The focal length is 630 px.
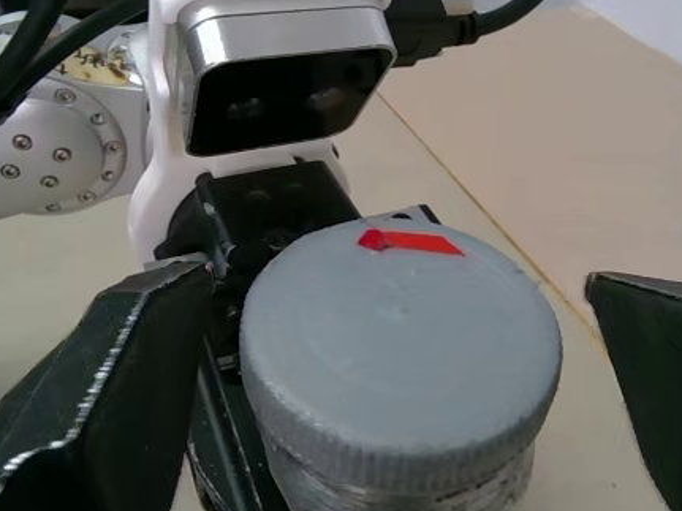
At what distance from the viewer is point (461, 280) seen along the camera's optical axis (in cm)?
9.8

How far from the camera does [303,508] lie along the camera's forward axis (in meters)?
0.091

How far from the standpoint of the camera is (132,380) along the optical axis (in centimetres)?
6.8

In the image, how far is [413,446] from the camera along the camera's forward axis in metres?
0.075

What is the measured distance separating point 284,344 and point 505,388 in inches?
1.19

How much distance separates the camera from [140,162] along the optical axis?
0.217 metres

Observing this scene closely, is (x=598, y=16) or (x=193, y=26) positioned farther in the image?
(x=598, y=16)

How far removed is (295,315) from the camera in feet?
0.298

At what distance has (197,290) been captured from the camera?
9.0 cm

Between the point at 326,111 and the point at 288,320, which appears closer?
the point at 288,320

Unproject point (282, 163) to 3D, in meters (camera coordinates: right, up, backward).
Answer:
(-0.015, 0.023, -0.159)

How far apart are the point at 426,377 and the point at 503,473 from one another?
0.056 ft

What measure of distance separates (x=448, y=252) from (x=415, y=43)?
61mm

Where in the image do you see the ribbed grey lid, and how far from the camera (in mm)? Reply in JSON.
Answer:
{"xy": [401, 352], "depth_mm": 86}

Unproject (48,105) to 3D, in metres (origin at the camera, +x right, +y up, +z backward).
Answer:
(-0.091, 0.047, -0.192)

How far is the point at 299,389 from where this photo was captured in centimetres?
8.1

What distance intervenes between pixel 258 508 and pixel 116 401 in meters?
0.046
